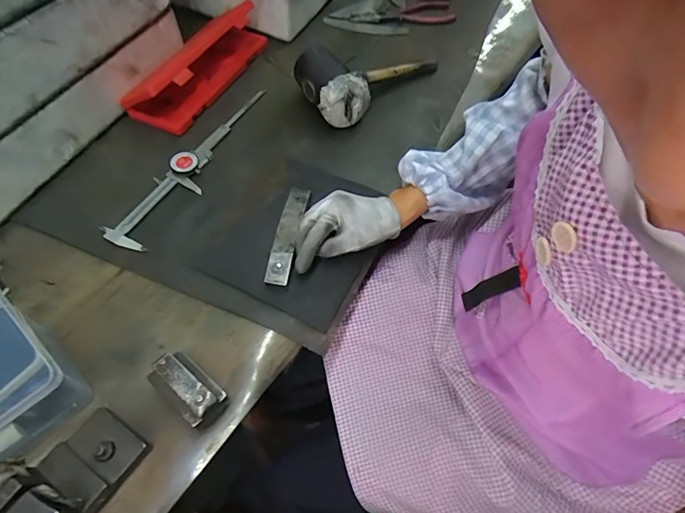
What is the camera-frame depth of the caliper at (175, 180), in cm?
57.2
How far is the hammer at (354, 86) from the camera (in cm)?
65.4
